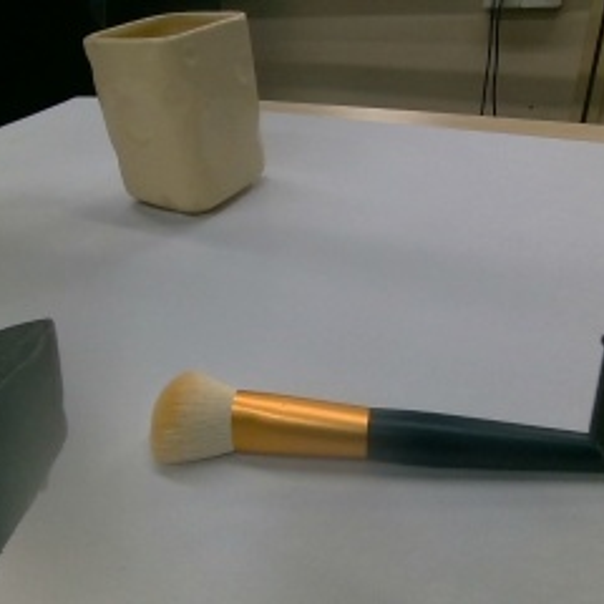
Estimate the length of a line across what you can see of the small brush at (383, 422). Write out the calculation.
True size: about 12.8 cm
Endpoints: (152, 418), (537, 425)
Size in the image = sqrt((537 - 152)^2 + (425 - 418)^2) = 385 px
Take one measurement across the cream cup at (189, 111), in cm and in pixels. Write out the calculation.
True size: about 9.5 cm
Endpoints: (107, 124), (256, 102)
Size in the image = sqrt((256 - 107)^2 + (124 - 102)^2) = 151 px
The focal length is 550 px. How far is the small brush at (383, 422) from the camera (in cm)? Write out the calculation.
Distance from the camera = focal length * true size / size in the image = 550 * 12.8 / 385 = 18.3 cm
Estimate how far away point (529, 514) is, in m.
0.162
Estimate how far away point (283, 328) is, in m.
0.249
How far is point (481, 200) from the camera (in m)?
0.329
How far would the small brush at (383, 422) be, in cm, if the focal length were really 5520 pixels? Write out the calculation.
Distance from the camera = focal length * true size / size in the image = 5520 * 12.8 / 385 = 183.5 cm
